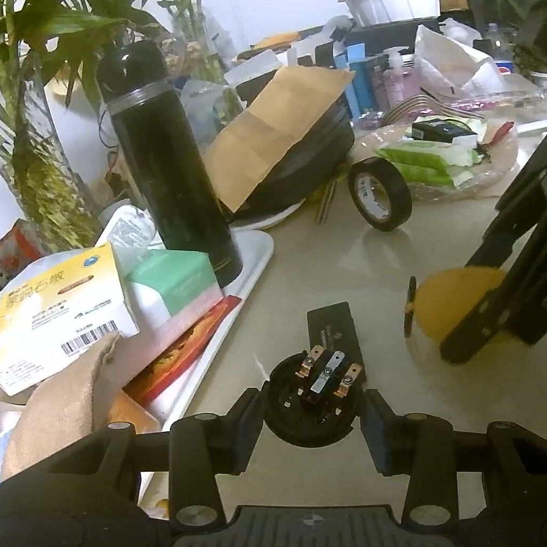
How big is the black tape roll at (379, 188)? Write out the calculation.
Real span ≈ 7.0 cm
Edges: (359, 162), (400, 224)
Apparent span = √((400 − 359)² + (224 − 162)²) = 74 px
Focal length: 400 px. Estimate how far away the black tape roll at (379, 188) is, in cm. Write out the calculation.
Depth = focal length × real span / apparent span = 400 × 7.0 / 74 = 37.8 cm
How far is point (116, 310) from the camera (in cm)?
22.5
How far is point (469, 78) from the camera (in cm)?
56.1
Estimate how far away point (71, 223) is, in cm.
34.1
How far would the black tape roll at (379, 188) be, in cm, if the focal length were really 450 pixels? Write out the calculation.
Depth = focal length × real span / apparent span = 450 × 7.0 / 74 = 42.6 cm
